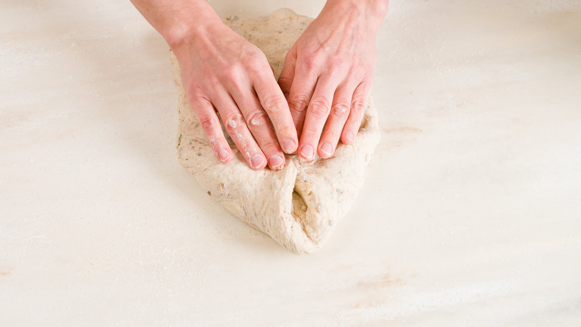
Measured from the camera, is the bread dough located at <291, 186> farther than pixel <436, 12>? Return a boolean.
false
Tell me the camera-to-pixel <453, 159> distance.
roughly 645 millimeters
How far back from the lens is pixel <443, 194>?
roughly 622 millimeters
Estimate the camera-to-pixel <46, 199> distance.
roughly 620 millimeters
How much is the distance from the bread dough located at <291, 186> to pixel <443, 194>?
roughly 196 millimeters
